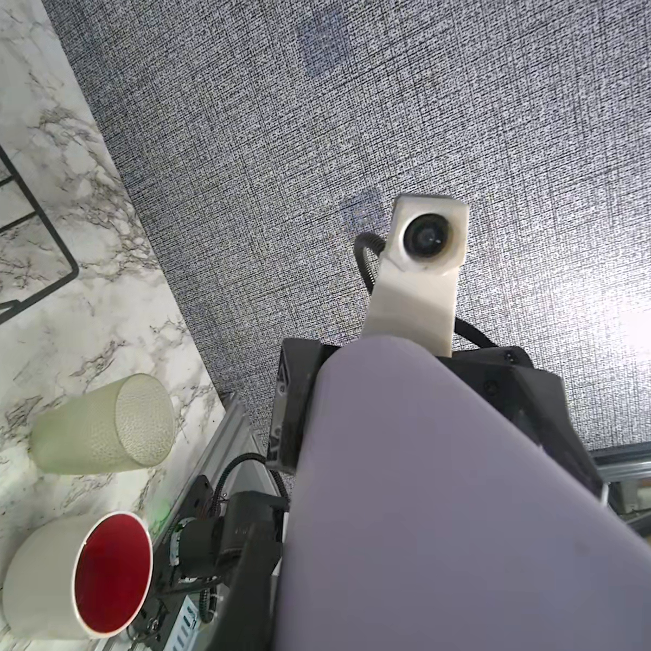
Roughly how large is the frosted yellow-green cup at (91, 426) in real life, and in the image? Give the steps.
Physical span ≈ 13.1 cm
Endpoints: (31, 434), (173, 417)
Span in pixels = √((173 - 31)² + (434 - 417)²) = 143 px
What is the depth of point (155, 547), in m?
0.436
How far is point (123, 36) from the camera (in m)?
0.569
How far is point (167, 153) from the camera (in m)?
0.617
